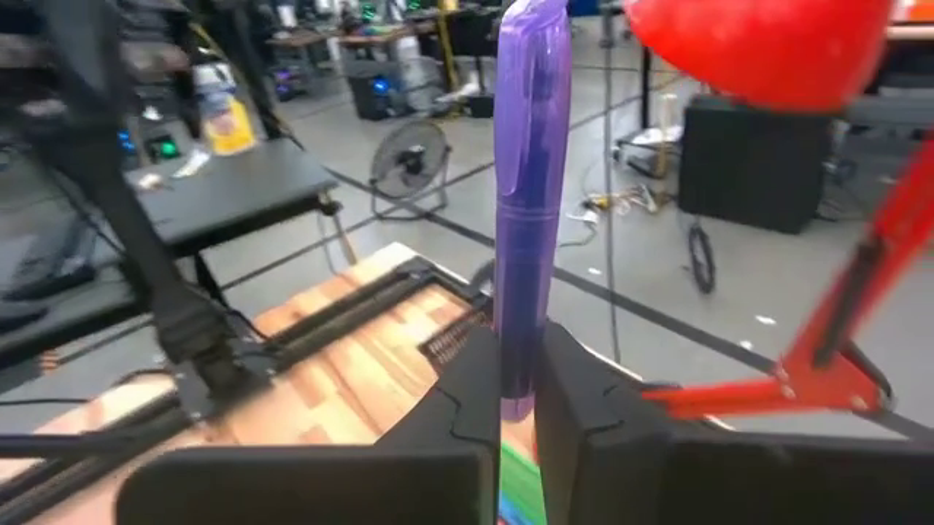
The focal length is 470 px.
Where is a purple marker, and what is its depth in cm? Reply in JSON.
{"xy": [533, 67], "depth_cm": 8.1}
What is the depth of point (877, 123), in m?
2.29
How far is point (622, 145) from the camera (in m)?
3.35
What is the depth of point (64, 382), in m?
2.16
